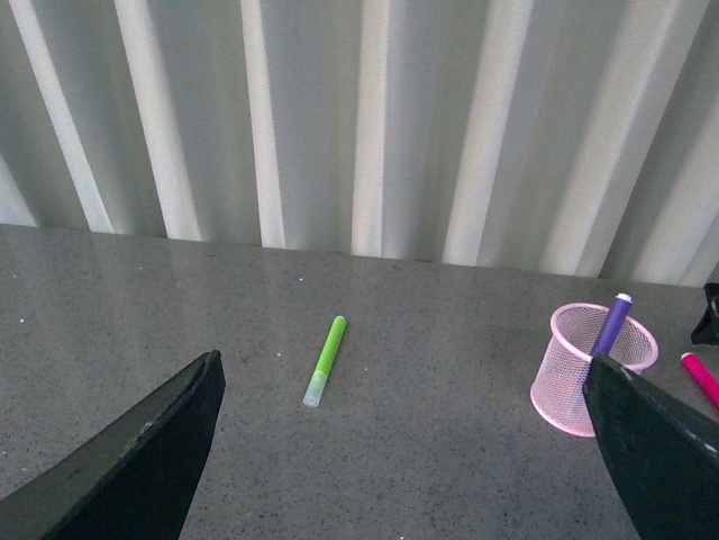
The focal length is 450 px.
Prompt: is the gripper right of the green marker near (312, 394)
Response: Yep

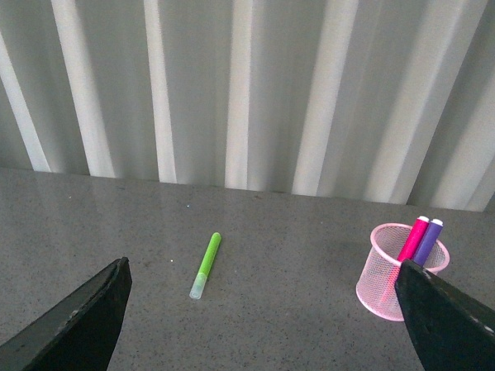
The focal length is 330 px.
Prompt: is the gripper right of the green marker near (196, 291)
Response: Yep

